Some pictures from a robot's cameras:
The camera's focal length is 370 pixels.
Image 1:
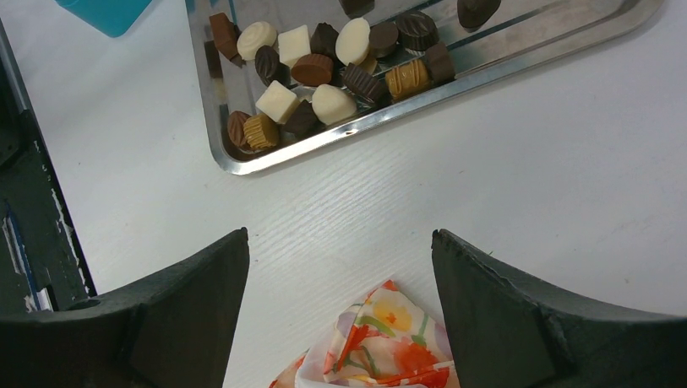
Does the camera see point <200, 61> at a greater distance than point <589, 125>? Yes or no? Yes
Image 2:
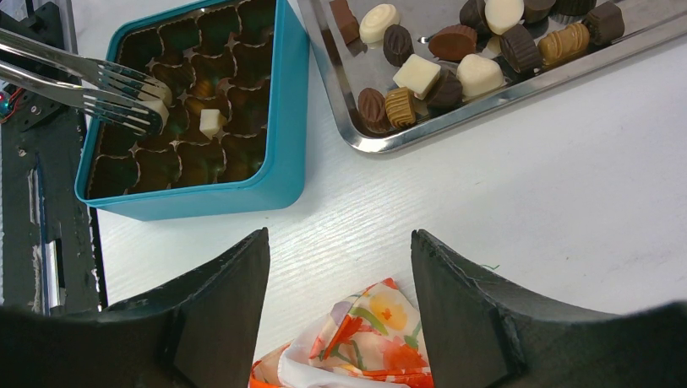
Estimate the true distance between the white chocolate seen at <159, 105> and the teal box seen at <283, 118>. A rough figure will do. Approximately 108 mm
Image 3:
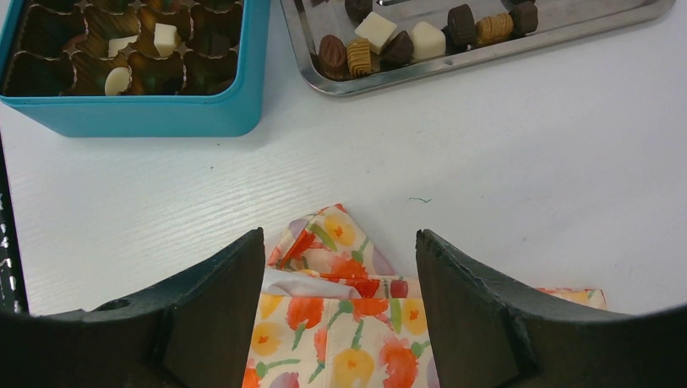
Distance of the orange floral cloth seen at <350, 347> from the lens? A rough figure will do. Approximately 239 mm
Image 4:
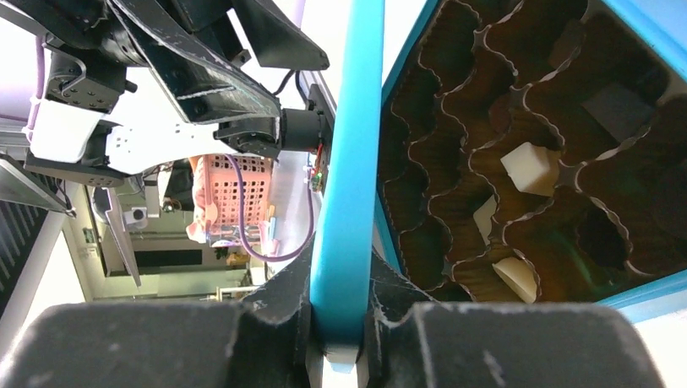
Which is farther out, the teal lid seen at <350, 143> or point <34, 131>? Point <34, 131>
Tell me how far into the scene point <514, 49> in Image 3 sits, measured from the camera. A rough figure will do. Approximately 312 mm
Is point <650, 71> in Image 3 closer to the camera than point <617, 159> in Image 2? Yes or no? No
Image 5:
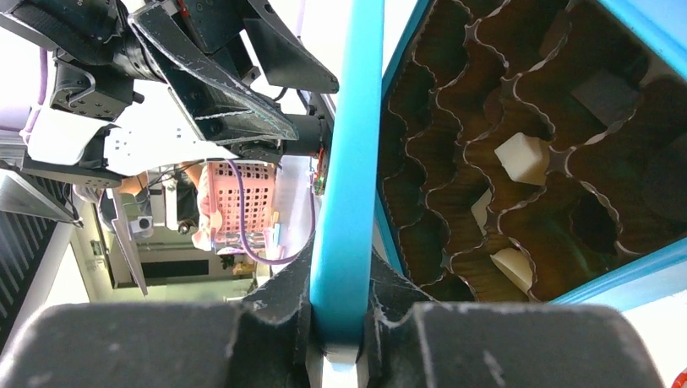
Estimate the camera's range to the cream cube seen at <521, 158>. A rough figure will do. Approximately 187 mm
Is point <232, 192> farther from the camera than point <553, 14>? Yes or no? Yes
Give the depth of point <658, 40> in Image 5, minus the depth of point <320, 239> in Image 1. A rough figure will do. -163 mm
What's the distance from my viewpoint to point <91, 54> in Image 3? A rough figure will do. Approximately 286 mm
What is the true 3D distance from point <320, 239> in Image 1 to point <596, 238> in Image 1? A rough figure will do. Approximately 184 mm
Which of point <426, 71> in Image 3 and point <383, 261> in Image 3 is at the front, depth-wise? Point <383, 261> in Image 3
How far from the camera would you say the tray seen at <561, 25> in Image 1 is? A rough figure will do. Approximately 255 mm
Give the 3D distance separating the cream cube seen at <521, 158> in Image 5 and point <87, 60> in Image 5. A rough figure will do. Approximately 333 mm
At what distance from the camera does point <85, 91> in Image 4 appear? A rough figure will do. Approximately 346 mm
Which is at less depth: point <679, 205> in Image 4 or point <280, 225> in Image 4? Point <679, 205> in Image 4
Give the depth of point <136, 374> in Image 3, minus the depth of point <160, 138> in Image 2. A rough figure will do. -264 mm
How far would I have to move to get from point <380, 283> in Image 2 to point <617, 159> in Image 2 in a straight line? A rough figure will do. Approximately 175 mm
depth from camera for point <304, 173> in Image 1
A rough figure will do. Approximately 297 mm
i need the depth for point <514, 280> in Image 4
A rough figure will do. Approximately 192 mm
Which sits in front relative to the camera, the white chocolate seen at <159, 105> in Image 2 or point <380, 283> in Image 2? Point <380, 283> in Image 2
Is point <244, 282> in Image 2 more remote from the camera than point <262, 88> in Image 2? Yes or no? No
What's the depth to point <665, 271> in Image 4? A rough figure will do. Approximately 128 mm
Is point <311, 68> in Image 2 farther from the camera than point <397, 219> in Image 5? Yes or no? Yes
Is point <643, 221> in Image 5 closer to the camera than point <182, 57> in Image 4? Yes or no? Yes
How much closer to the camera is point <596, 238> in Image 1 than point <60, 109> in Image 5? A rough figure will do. 131 mm
